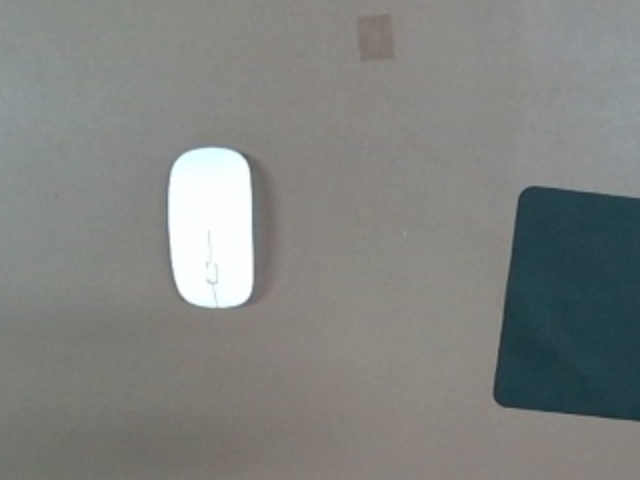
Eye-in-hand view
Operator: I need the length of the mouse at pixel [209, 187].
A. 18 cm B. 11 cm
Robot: B
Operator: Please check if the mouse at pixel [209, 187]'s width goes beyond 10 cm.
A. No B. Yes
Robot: A
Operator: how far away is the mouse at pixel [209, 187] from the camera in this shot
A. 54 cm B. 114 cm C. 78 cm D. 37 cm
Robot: A
